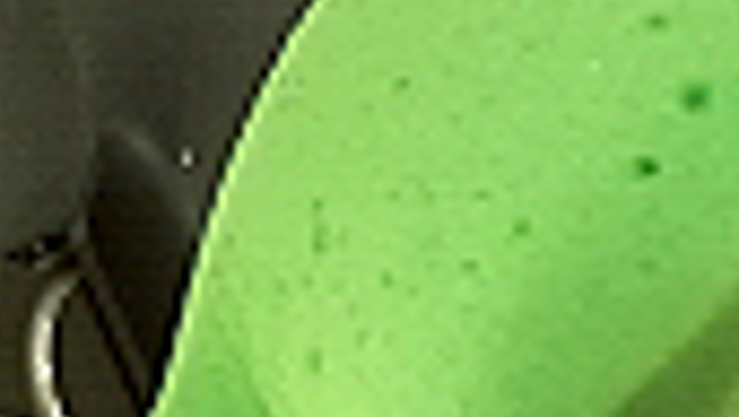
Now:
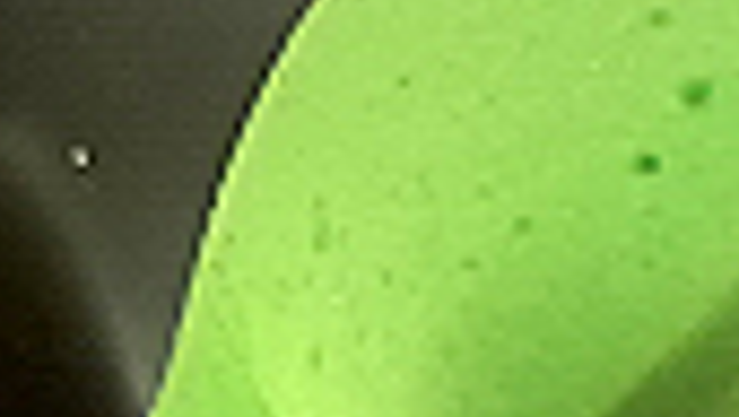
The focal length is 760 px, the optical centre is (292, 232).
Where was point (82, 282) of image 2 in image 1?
[185, 237]
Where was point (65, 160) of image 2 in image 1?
[175, 161]
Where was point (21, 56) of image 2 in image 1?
[146, 93]
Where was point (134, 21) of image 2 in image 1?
[217, 77]
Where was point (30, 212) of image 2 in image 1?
[153, 194]
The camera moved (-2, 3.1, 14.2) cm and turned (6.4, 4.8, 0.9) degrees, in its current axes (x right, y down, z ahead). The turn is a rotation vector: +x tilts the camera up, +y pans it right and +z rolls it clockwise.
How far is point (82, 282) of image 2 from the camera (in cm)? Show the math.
Same point in image 1: (185, 237)
Lens distortion: small
Without the rotation = (185, 237) rotated by (-6.4, -4.8, -0.9) degrees = (119, 325)
Disparity in y = 325 − 282 = 43 px
Pixels from centre = 325 − 232 = 93 px
Depth = (focal length × move down − pixels from centre × move ahead) / disparity = (760 × 3.1 − 93 × 14.2) / 43 = (2356 − 1320.6) / 43 = 1035.4 / 43 = 24.1 cm
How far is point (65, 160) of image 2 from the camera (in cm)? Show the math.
Same point in image 1: (175, 161)
Lens distortion: small
Without the rotation = (175, 161) rotated by (-6.4, -4.8, -0.9) degrees = (109, 248)
Disparity in y = 248 − 160 = 88 px
Pixels from centre = 248 − 232 = 16 px
Depth = (focal length × move down − pixels from centre × move ahead) / disparity = (760 × 3.1 − 16 × 14.2) / 88 = (2356 − 227.2) / 88 = 2128.8 / 88 = 24.2 cm
